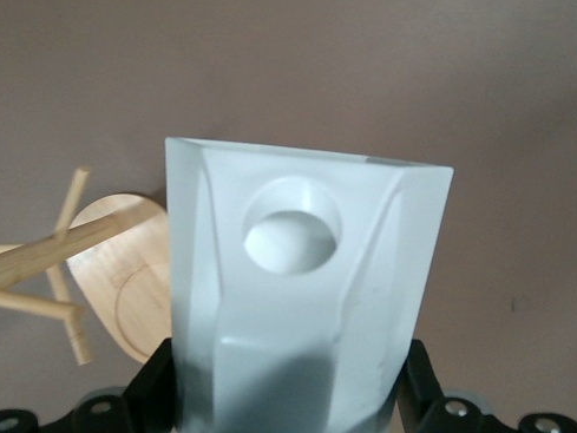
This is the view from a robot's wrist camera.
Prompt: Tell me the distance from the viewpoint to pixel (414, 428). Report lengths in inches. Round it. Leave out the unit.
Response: 5

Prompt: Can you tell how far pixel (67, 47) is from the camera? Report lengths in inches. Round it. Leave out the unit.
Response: 20

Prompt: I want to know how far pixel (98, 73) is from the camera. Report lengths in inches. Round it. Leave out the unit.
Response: 21

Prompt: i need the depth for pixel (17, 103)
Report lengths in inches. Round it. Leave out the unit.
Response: 21

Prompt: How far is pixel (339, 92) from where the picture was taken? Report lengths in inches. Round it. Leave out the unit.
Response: 21

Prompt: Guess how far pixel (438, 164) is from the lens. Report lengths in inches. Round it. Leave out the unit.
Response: 21

